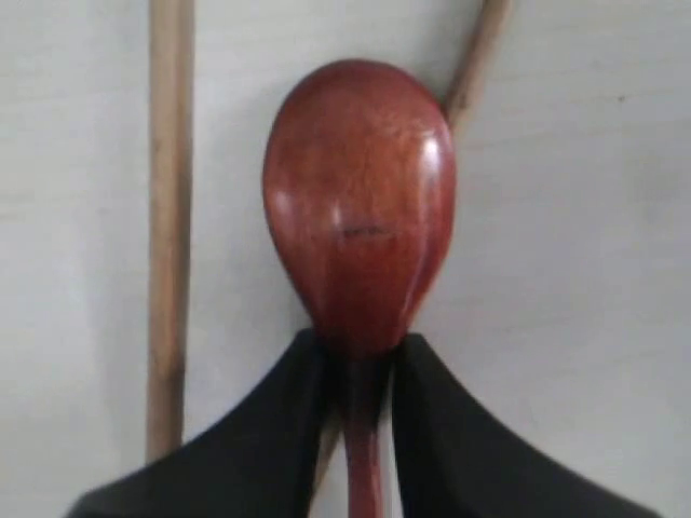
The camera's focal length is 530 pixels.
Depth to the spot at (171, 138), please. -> I'd estimate 111 mm.
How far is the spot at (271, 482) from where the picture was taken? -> I'd estimate 60 mm.
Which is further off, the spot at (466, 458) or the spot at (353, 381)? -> The spot at (353, 381) is the farther one.
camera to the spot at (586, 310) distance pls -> Approximately 121 mm.
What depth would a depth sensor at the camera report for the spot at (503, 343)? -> Estimated at 123 mm.
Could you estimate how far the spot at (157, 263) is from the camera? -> Close to 117 mm.
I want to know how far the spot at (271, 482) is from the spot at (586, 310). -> Around 88 mm.
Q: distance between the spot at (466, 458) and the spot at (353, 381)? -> Around 43 mm, point to point.
